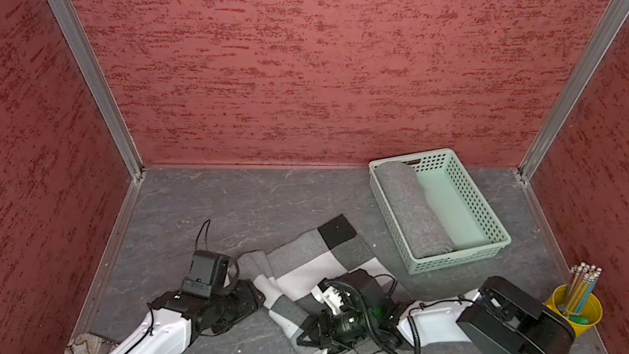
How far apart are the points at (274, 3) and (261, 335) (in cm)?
72.2
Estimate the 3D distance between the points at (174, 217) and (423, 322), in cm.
74.7
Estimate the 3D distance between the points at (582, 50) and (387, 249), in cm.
66.4
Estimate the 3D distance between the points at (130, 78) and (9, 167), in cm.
39.5
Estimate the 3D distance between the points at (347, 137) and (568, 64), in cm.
57.8
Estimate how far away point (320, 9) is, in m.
0.883
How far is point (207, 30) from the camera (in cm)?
93.0
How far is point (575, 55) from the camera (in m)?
0.988
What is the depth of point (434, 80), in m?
1.028
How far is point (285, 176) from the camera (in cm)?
121.5
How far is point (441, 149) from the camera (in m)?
1.189
